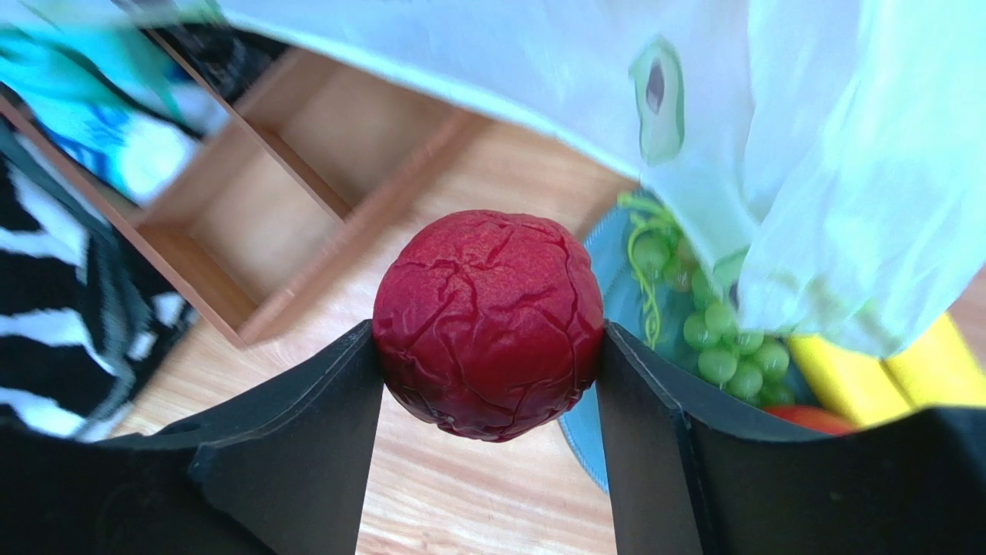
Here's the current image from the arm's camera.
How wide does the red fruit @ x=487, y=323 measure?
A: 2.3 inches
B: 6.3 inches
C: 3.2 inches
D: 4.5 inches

A

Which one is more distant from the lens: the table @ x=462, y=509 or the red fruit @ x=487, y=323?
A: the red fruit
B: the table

B

